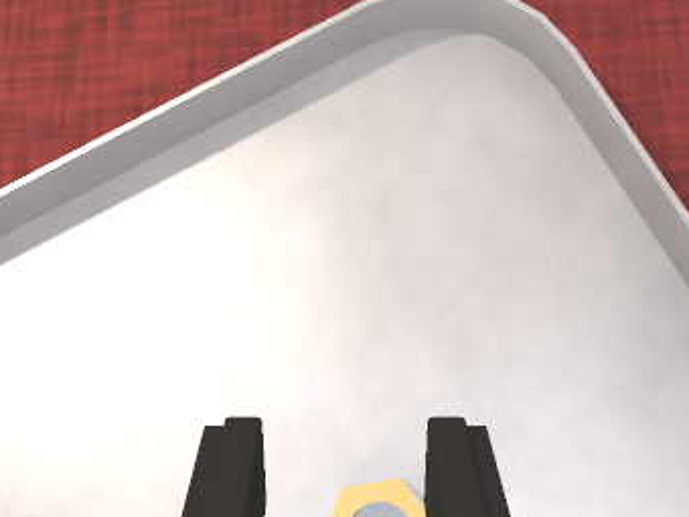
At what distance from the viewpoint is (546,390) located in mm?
277

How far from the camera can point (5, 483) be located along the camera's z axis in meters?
0.282

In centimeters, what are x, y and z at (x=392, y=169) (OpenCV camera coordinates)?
(1.7, -3.2, 30.1)

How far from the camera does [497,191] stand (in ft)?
0.971

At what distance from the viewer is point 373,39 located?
312mm

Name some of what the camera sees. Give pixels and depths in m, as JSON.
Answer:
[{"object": "tray", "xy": [335, 317], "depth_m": 0.288}]

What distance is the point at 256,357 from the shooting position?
28.7 cm

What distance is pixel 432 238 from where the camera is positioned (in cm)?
29.3

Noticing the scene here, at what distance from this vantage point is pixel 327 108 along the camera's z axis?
30.9 centimetres

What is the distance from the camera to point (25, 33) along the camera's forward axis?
1.083ft

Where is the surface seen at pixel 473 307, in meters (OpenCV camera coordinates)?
(0.044, 0.017, 0.286)
